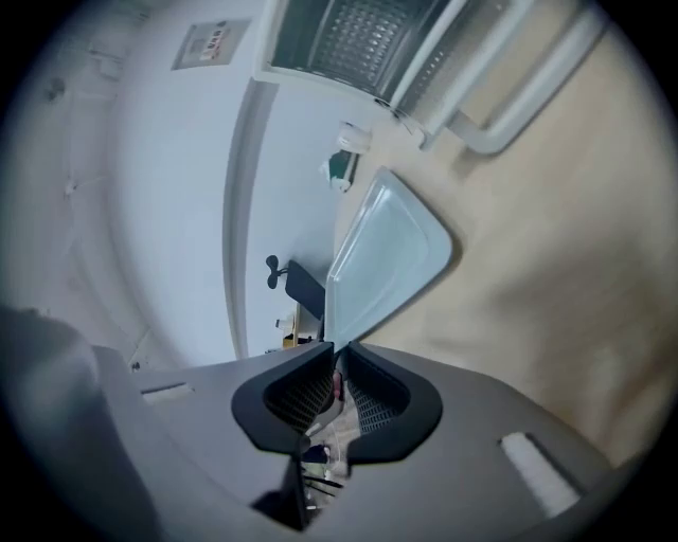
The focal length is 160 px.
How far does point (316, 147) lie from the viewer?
0.96 meters

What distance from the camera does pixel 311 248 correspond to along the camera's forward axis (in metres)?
1.37

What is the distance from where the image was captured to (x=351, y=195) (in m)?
0.46

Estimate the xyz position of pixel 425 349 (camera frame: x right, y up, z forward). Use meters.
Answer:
(0.073, -0.072, 0.120)

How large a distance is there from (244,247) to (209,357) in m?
2.05

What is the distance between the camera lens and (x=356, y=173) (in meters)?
0.45

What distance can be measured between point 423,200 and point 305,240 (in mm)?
1239

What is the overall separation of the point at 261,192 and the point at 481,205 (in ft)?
4.27

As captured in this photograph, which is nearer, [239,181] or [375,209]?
[375,209]

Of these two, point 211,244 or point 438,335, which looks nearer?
point 438,335

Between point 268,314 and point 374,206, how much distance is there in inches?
71.48

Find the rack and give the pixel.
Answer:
(364, 32)

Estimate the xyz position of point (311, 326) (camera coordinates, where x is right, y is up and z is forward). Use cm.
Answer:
(-32.9, -68.6, 174.9)

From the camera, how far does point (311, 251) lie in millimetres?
1386

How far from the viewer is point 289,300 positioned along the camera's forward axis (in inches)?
64.36

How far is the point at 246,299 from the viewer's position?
155.0 centimetres

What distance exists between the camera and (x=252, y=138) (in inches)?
33.61

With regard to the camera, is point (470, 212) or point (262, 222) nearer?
point (470, 212)
